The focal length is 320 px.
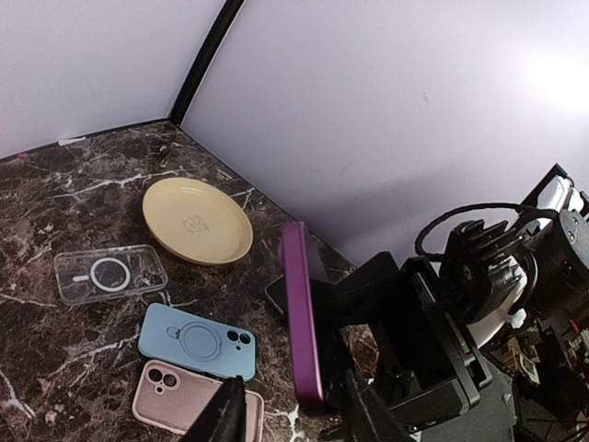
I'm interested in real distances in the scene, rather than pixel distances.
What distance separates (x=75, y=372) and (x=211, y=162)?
1.792 feet

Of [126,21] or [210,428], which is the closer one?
[210,428]

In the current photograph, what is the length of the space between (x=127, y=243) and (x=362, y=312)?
1.175ft

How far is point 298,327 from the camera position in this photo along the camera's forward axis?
0.347 ft

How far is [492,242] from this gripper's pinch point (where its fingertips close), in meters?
0.102

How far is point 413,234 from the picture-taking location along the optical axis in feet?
2.309

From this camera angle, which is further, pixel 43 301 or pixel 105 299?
pixel 105 299

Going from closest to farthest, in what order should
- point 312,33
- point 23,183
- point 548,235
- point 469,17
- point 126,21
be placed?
point 548,235, point 23,183, point 126,21, point 469,17, point 312,33

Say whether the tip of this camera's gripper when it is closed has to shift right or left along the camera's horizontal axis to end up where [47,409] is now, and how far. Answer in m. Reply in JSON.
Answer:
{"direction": "left", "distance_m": 0.239}

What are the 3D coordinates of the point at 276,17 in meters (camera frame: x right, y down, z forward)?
(-0.025, -0.485, 0.642)

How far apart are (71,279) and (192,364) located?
186 mm

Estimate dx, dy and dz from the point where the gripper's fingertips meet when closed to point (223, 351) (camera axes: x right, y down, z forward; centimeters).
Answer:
(-8.3, 10.9, 28.0)

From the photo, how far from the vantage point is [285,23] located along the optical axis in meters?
0.640

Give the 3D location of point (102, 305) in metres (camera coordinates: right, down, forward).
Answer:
(-0.227, 0.101, 0.334)

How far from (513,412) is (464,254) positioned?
2.885 feet

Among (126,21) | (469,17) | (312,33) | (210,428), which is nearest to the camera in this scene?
(210,428)

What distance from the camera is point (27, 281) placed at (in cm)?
28.7

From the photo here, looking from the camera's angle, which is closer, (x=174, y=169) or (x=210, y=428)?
(x=210, y=428)

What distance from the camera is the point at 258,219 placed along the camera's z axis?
2.136ft

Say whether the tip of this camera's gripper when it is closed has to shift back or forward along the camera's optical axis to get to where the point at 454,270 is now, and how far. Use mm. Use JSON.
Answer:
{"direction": "forward", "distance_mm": 54}

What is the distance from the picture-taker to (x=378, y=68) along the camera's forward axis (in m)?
0.604

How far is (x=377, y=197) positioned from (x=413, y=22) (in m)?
0.405

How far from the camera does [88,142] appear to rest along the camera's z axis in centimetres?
52.5

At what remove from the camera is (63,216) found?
0.384 m

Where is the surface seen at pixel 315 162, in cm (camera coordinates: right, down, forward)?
(6.6, -14.2, 73.6)

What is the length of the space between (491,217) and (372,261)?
1.838ft

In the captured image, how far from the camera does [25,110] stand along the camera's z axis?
0.380 m
